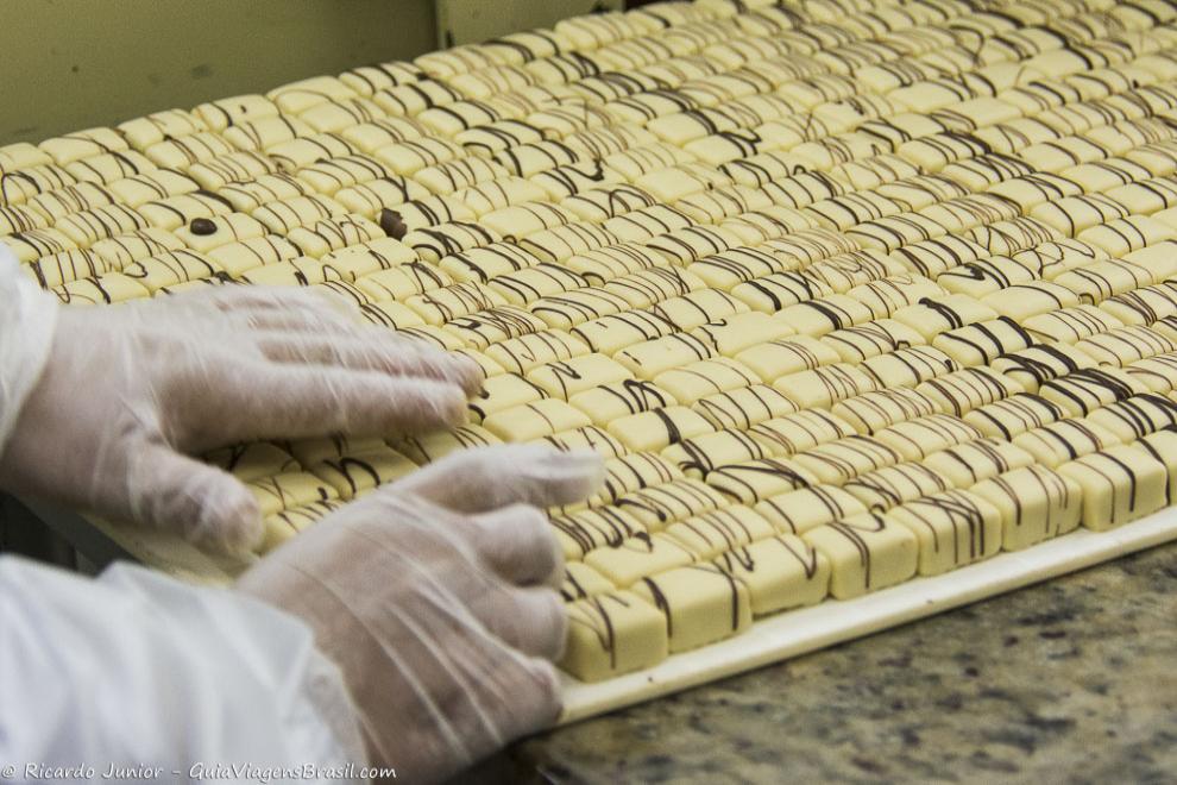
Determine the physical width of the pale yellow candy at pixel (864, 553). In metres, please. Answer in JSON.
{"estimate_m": 0.025}
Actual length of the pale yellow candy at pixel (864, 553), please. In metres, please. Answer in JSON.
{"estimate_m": 0.035}
